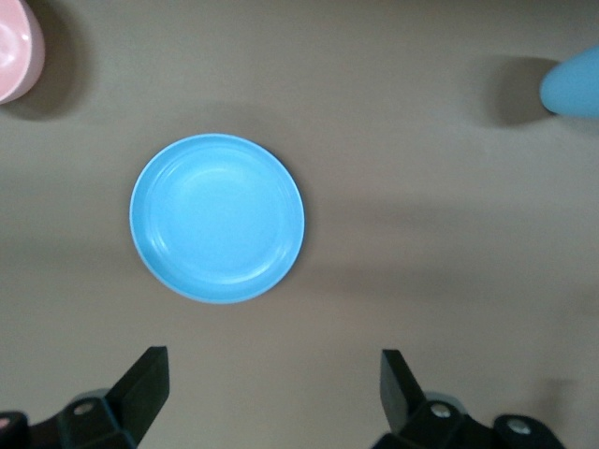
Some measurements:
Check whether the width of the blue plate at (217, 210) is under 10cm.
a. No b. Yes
a.
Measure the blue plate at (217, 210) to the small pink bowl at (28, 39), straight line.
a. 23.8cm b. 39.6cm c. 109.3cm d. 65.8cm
a.
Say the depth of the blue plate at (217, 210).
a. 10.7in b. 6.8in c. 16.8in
c.
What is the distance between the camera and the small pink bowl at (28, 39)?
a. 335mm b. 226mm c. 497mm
a.
